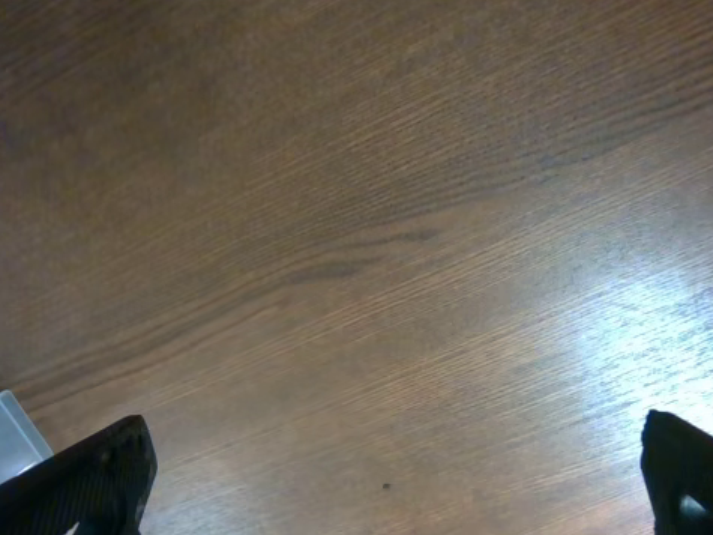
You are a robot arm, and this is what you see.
> Could you estimate how much farther point (29, 224) is from the camera than point (677, 114)?
A) 5 cm
B) 12 cm
C) 8 cm
A) 5 cm
> Say whether point (496, 51) sits closer to the lens than point (231, 377) does.
A) Yes
B) No
A) Yes
> Which is closest to the camera between point (566, 57) and point (69, 199)?
A) point (566, 57)
B) point (69, 199)
A) point (566, 57)
> Give the depth of point (425, 429) relative to the camera.
A) 50 cm
B) 32 cm
B) 32 cm
